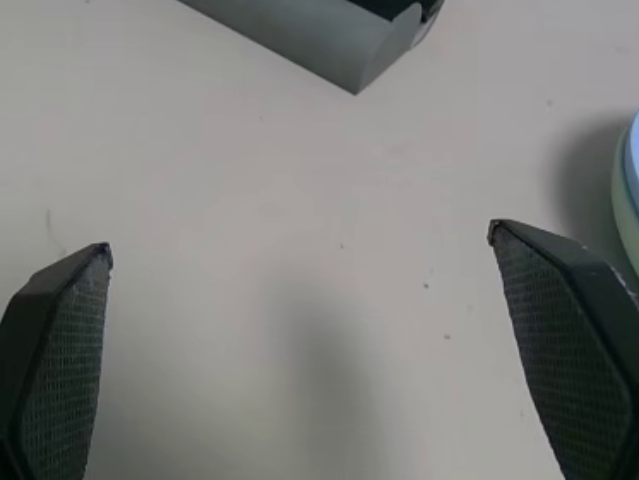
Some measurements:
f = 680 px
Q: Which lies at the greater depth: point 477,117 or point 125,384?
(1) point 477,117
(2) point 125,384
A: (1)
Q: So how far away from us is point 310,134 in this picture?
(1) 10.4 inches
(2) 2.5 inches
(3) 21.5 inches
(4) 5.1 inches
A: (1)
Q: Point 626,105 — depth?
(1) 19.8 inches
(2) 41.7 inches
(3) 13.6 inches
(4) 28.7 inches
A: (3)
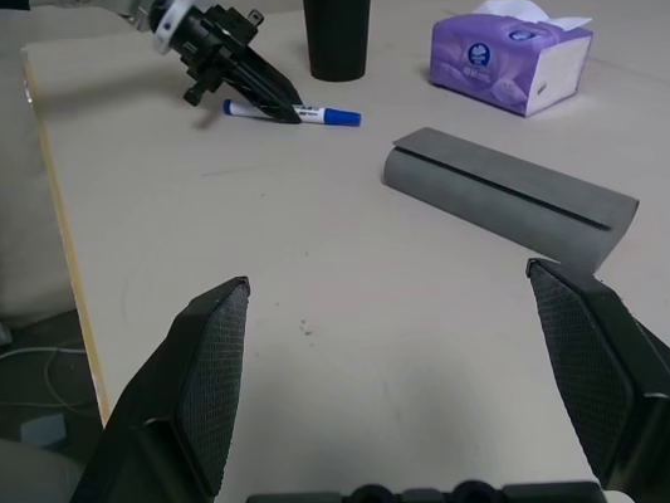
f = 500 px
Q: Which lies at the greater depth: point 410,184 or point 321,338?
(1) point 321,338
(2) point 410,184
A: (2)
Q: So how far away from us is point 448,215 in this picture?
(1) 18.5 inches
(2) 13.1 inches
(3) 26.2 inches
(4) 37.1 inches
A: (2)
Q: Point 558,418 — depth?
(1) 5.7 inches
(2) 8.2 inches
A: (2)
